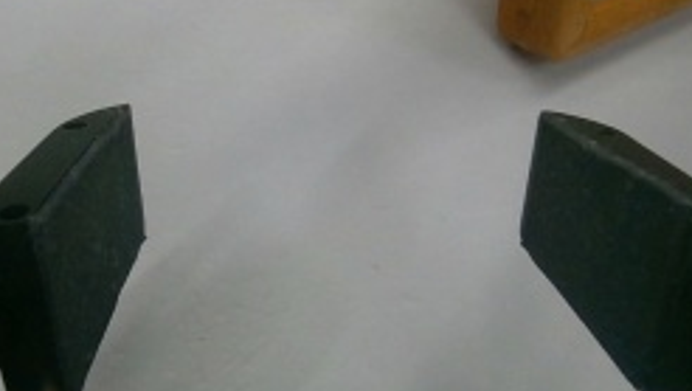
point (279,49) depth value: 16.0 centimetres
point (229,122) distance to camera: 14.6 centimetres
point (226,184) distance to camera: 13.7 centimetres
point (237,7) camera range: 16.4 centimetres
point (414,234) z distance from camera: 14.3 centimetres
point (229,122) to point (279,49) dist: 2.8 centimetres
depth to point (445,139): 15.8 centimetres
